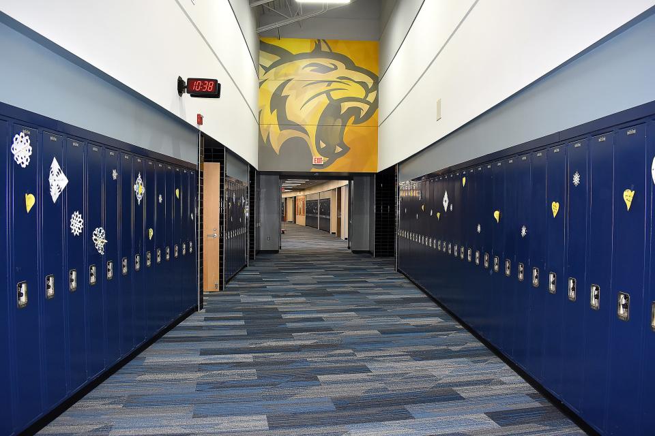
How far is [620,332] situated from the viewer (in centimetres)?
261

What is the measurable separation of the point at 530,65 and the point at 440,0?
312 centimetres

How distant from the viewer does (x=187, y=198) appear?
566cm

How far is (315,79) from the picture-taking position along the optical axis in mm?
12266

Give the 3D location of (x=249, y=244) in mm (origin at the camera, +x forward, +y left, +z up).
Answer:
(12195, 2046, -706)

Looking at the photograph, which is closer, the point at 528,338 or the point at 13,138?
the point at 13,138

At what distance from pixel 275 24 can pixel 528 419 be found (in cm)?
1025

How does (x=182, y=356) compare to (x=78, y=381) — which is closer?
(x=78, y=381)

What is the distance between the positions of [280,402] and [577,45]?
124 inches

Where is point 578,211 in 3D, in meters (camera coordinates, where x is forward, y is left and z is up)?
(3.05, -1.64, 0.04)

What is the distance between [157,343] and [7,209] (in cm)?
264

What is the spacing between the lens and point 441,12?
20.5ft

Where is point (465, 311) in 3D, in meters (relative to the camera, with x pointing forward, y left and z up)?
(5.43, -1.61, -1.09)

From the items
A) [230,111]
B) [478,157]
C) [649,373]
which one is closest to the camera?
[649,373]

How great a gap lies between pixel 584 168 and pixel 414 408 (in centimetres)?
198

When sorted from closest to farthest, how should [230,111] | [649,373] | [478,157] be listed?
[649,373] → [478,157] → [230,111]

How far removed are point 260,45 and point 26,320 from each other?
35.2 feet

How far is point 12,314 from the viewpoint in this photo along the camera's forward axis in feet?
8.30

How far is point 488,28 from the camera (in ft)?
15.3

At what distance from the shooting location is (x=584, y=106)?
309cm

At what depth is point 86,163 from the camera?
328cm

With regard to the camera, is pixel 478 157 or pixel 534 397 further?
pixel 478 157

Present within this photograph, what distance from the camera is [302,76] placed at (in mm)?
12219
